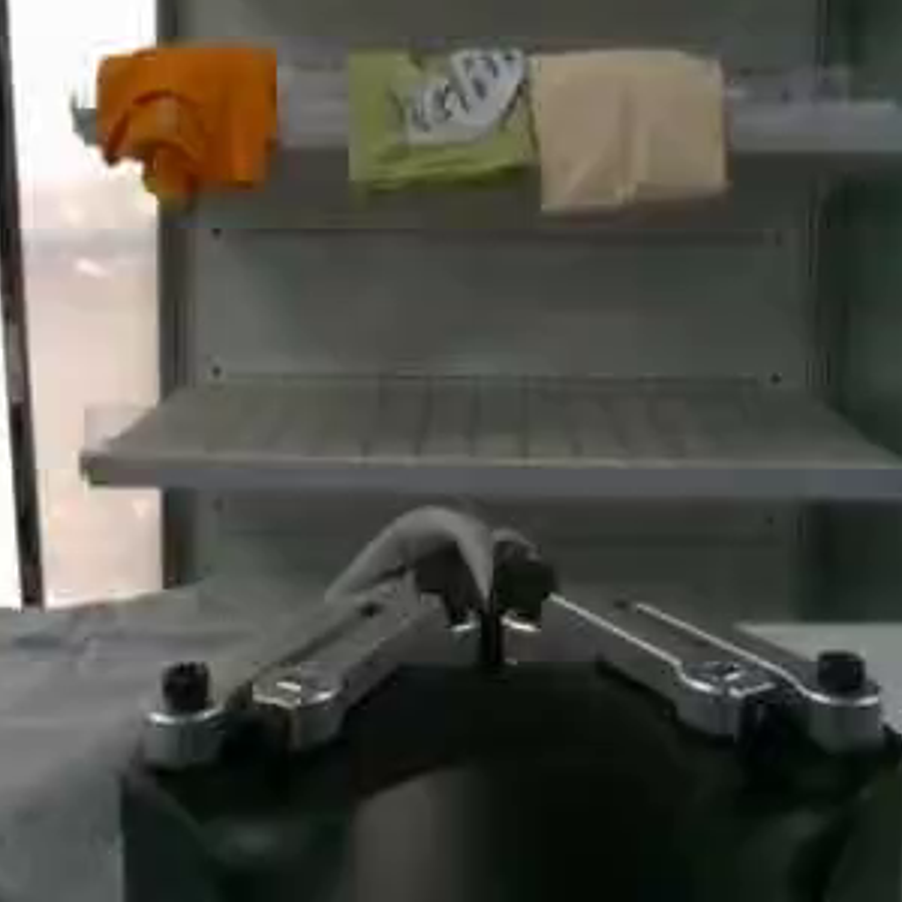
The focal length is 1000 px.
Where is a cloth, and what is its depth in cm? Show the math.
Location: (629, 103)
Opposite edges: (540, 135), (723, 121)
Size in the image = sqrt((723 - 540)^2 + (135 - 121)^2) = 184 px
True size: about 18.4 cm
Depth = focal length * true size / size in the image = 1000 * 18.4 / 184 = 100.0 cm
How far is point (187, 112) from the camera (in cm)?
99.8
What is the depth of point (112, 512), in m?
1.705
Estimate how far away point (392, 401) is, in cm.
130.3
